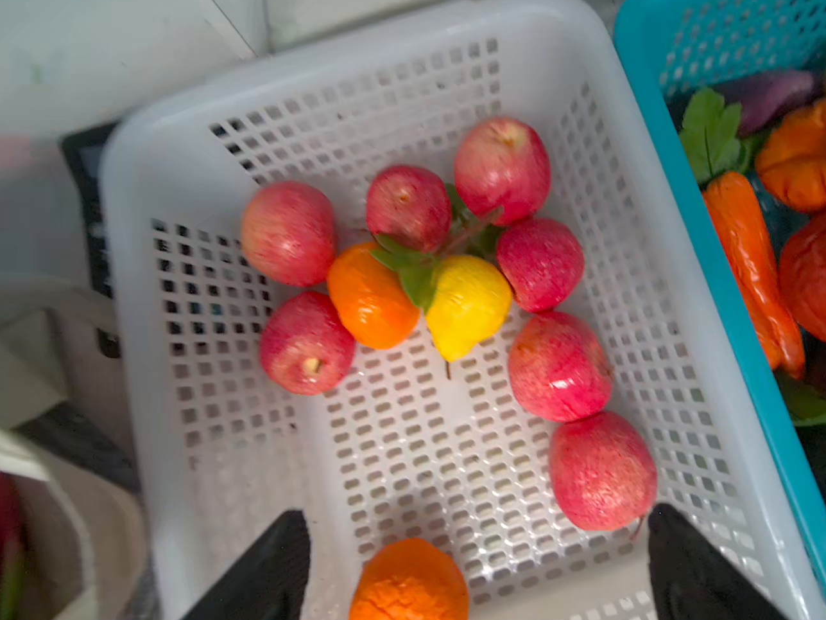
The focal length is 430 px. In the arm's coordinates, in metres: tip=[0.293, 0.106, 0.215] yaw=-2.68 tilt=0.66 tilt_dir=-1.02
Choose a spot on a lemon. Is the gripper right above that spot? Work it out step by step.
Lemon: at (468, 306)
Going straight down, the gripper lands at: (486, 423)
Gap right in the picture: about -0.008 m
Gap up in the picture: about 0.067 m
Picture right, in the arm's axes = (cos(yaw), sin(yaw)) = (cos(-2.68), sin(-2.68)) = (-0.895, -0.445)
Picture up, in the arm's axes = (-sin(yaw), cos(yaw)) = (0.445, -0.895)
Move = gap right * picture right + gap up * picture up = -0.008 * (-0.895, -0.445) + 0.067 * (0.445, -0.895) = (0.037, -0.056) m
Target = tip + move = (0.293, 0.106) + (0.037, -0.056) = (0.330, 0.050) m
Length of the move = sqrt(0.037^2 + (-0.056)^2) = 0.067 m
Lined up (within 0.02 m)? 0.067 >= 0.02, so no
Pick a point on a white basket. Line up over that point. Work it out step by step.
White basket: at (311, 51)
Going straight down, the gripper lands at: (486, 423)
Gap right in the picture: about -0.088 m
Gap up in the picture: about 0.185 m
Picture right, in the arm's axes = (cos(yaw), sin(yaw)) = (cos(-2.68), sin(-2.68)) = (-0.895, -0.445)
Picture up, in the arm's axes = (-sin(yaw), cos(yaw)) = (0.445, -0.895)
Move = gap right * picture right + gap up * picture up = -0.088 * (-0.895, -0.445) + 0.185 * (0.445, -0.895) = (0.161, -0.126) m
Target = tip + move = (0.293, 0.106) + (0.161, -0.126) = (0.454, -0.020) m
Length of the move = sqrt(0.161^2 + (-0.126)^2) = 0.204 m
Lined up already (within 0.02 m)? 0.204 >= 0.02, so no
